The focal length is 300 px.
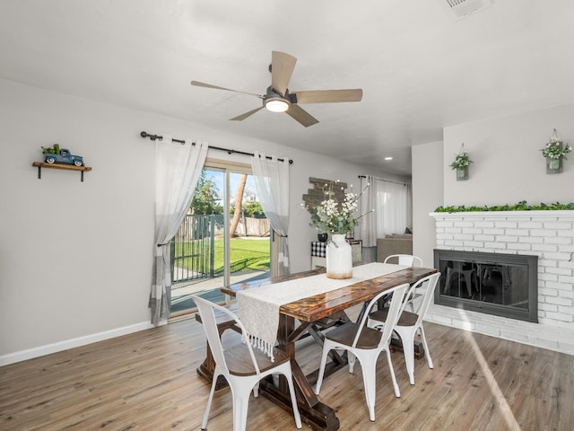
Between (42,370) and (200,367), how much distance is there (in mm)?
1385

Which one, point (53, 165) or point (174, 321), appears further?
point (174, 321)

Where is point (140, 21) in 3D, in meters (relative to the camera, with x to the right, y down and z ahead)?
(-0.92, -1.22, 1.91)

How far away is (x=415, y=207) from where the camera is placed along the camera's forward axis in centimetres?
515

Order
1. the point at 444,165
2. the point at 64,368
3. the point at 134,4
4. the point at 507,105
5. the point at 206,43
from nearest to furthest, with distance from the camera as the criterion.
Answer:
the point at 134,4, the point at 206,43, the point at 64,368, the point at 507,105, the point at 444,165

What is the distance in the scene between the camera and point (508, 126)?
3723 mm

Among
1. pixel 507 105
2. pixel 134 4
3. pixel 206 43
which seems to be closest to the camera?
pixel 134 4

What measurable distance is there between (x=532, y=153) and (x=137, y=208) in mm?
4681

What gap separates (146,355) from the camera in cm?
294

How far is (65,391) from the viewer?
2.33 meters

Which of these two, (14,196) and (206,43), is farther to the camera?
(14,196)

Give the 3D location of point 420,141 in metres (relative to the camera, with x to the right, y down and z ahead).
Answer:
(2.15, -1.19, 4.91)

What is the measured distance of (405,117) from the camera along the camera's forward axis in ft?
12.3

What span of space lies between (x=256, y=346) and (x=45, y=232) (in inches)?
96.0

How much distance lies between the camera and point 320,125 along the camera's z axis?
13.4 ft

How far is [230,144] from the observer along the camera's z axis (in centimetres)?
444

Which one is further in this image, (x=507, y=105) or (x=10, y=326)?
(x=507, y=105)

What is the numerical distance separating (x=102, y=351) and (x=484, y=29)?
4.16m

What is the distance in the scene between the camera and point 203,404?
215cm

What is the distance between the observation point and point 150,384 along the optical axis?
2.42 meters

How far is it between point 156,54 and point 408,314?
2.97 meters

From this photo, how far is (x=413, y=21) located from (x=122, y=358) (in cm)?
360

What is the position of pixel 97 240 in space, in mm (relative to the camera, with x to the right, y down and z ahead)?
(-2031, 264, 3260)
